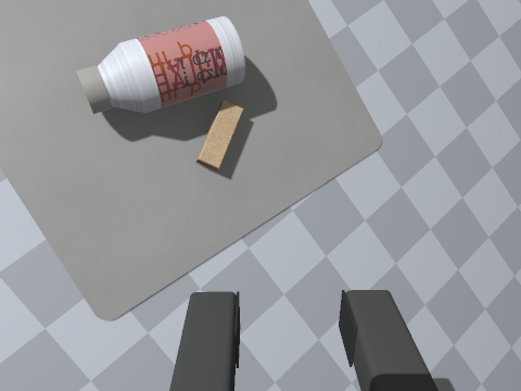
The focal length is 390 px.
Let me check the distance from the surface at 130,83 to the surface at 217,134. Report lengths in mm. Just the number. 75
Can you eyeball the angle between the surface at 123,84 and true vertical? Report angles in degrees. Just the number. 54
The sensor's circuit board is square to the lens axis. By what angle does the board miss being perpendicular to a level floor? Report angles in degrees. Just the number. 72
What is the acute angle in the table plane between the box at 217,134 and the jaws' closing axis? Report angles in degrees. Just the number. 67
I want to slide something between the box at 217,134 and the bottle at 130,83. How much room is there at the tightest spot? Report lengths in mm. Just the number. 8
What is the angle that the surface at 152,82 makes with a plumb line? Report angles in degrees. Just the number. 59
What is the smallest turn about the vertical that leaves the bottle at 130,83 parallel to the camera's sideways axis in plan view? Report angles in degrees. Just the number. 23
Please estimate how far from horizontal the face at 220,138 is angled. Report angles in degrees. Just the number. 0
